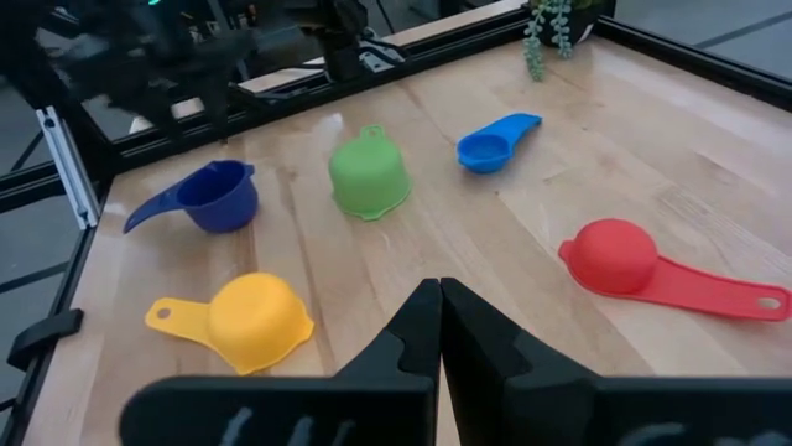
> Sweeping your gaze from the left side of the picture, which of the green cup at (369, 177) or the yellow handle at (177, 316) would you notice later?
The green cup.
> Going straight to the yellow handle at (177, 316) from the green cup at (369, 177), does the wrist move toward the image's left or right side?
Left.
